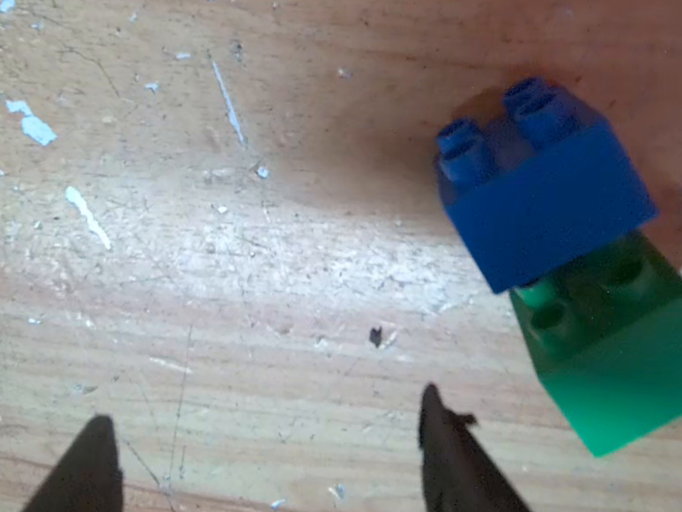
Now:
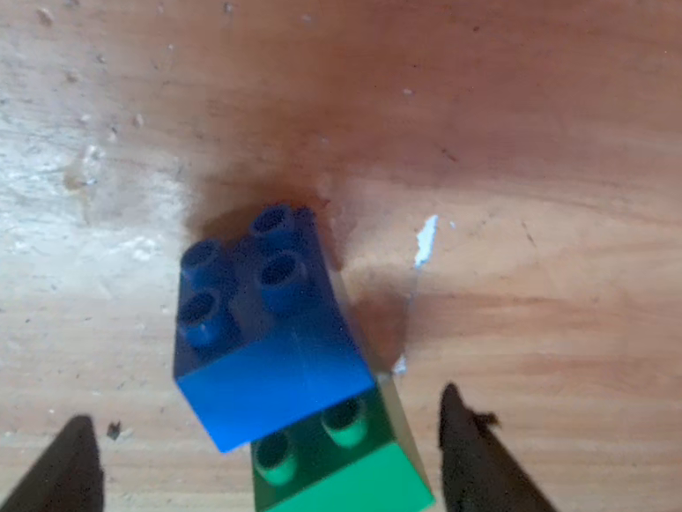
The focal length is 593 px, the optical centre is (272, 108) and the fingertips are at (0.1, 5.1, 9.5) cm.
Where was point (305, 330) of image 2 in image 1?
[568, 154]
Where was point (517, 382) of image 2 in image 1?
out of view
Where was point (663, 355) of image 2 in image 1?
out of view
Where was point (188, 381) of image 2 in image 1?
[458, 207]
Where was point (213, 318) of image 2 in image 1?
[473, 155]
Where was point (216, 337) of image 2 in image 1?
[477, 173]
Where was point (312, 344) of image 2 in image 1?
[577, 164]
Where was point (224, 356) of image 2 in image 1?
[486, 183]
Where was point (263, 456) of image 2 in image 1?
[534, 318]
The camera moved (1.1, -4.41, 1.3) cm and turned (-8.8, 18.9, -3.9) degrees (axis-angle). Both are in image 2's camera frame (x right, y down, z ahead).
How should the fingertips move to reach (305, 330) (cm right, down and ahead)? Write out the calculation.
In image 1: (568, 154)
Lens distortion: small
With the camera's turn undone = (568, 154) rotated by (8.8, -18.9, 3.9) degrees = (351, 74)
Shift in y = 74 − 330 = -256 px
Pixels from centre = 74 − 108 = -34 px
Depth = (focal length × move down − pixels from centre × move ahead) / shift = (593 × (-4.41) − (-34) × 1.3) / (-256) = (-2615.13 − (-44.2)) / (-256) = -2570.93 / (-256) = 10.0 cm
Right of the camera ≈ 0.6 cm
Down from the camera ≈ 3.5 cm
Offset = (right, down, depth) − fingertips = (0.6, 3.5, 10.0) − (0.1, 5.1, 9.5) = (0.5, -1.6, 0.5) cm
Would closing now pinch that exact spot? maybe
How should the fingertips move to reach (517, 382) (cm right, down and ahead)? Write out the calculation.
In image 1: out of view, so can't triangulate
Depth ≈ 15.7 cm
Right of the camera ≈ 6.5 cm
Down from the camera ≈ 6.8 cm
Offset = (right, down, depth) − fingertips = (6.5, 6.8, 15.7) − (0.1, 5.1, 9.5) = (6.4, 1.7, 6.2) cm
Would closing now pinch that exact spot? no
